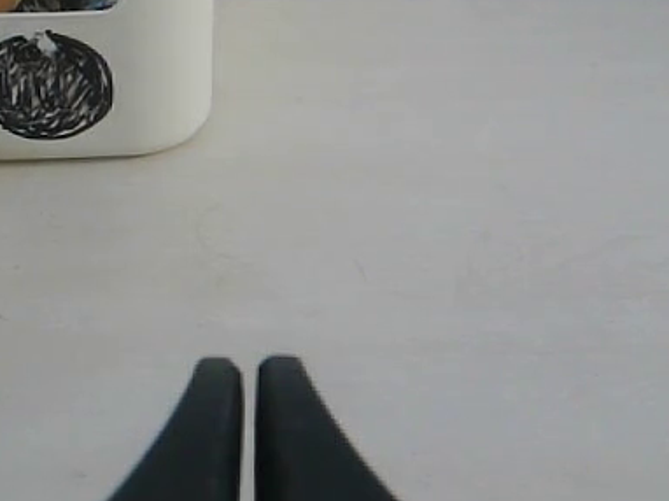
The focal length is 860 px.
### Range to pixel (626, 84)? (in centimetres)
56.6

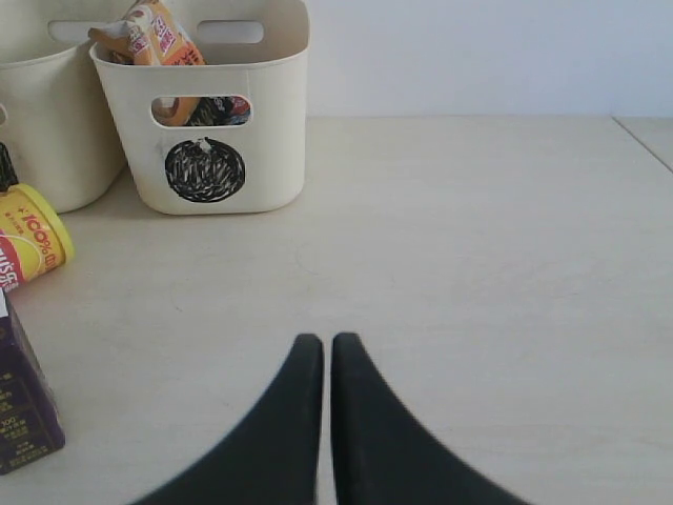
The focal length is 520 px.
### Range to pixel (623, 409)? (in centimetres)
31.4

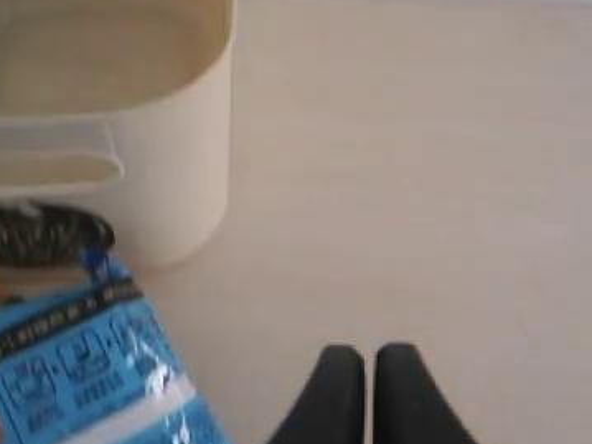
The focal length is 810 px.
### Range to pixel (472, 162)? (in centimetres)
48.7

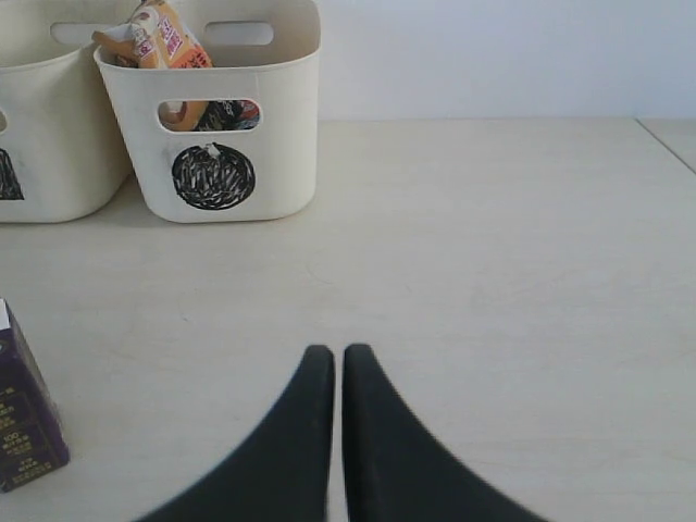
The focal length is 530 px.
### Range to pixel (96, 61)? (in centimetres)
40.4

